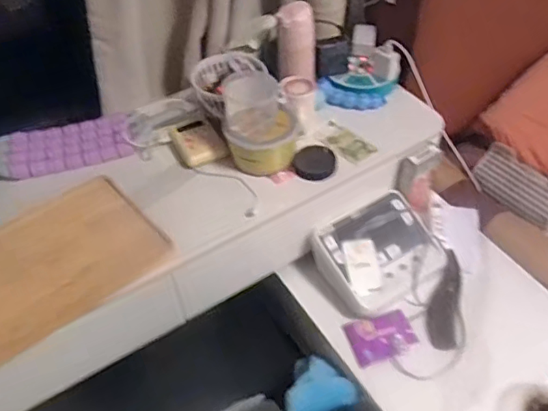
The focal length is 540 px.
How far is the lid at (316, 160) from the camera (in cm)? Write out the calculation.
Edge pixels: (291, 163), (336, 163)
Actual span ~ 8.0 cm
Span in the image = 336 - 291 = 45 px
Distance = focal length * actual span / span in the image = 540 * 8.0 / 45 = 96.0 cm
